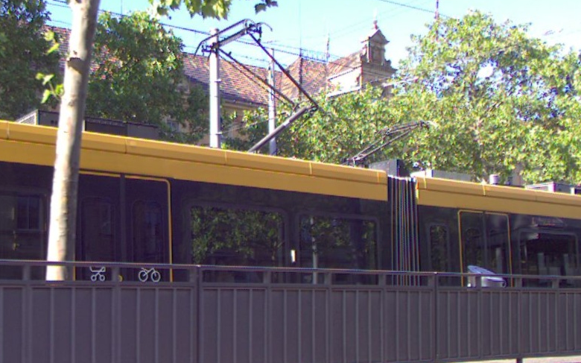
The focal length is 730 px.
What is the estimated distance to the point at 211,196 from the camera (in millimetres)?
10551

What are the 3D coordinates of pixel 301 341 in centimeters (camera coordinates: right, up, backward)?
(9, -132, -636)

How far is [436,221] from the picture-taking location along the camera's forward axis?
1371 cm

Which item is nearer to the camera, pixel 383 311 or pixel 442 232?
pixel 383 311

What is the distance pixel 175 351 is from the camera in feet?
17.9

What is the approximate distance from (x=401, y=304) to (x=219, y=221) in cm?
683

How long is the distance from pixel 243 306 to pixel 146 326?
94 centimetres

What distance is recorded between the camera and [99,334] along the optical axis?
5.03 metres

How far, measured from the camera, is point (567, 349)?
9971mm

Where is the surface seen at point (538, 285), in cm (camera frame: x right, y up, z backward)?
(268, -114, -886)

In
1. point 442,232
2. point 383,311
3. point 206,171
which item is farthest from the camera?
point 442,232

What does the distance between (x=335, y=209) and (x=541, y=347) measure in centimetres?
425

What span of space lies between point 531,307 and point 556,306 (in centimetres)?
46

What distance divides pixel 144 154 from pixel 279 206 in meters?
2.49

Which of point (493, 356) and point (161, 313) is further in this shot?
point (493, 356)

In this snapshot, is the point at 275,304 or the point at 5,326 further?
the point at 275,304

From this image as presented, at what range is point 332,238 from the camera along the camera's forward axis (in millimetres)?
15542

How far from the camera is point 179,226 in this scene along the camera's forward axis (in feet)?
42.4

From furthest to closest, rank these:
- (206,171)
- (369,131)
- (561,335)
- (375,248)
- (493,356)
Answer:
(369,131), (375,248), (206,171), (561,335), (493,356)

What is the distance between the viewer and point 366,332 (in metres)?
6.94

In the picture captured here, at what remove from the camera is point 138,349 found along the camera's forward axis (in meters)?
5.20

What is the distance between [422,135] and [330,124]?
911cm

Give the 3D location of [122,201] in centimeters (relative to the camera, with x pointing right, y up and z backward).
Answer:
(-275, -29, -1192)
